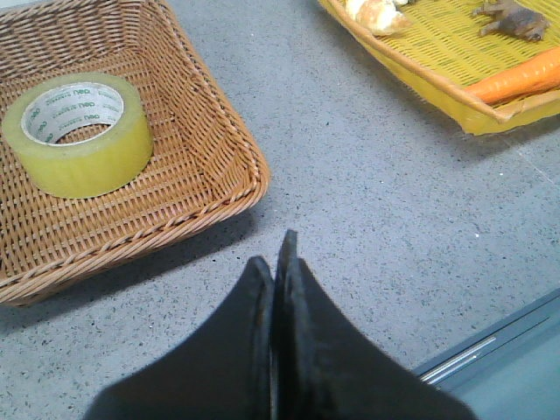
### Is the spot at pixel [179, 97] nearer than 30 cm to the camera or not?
No

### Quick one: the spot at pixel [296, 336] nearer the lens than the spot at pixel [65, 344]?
Yes

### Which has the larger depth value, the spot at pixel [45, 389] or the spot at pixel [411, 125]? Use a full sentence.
Seen from the camera, of the spot at pixel [45, 389] and the spot at pixel [411, 125] the further one is the spot at pixel [411, 125].

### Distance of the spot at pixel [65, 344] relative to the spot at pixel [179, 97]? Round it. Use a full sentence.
The 3D distance between the spot at pixel [179, 97] and the spot at pixel [65, 344] comes to 24 cm.

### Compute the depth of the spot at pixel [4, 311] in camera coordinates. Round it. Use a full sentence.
The distance from the camera to the spot at pixel [4, 311] is 32 cm.

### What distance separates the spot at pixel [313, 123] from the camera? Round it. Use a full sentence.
Relative to the camera, the spot at pixel [313, 123] sits at a depth of 46 cm.

